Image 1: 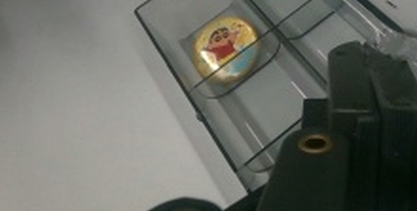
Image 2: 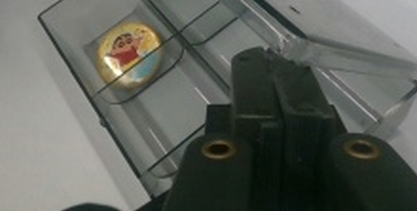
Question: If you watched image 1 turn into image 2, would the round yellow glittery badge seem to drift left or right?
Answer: left

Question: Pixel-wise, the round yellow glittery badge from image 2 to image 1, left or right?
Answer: right

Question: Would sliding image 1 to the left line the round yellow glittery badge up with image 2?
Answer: yes

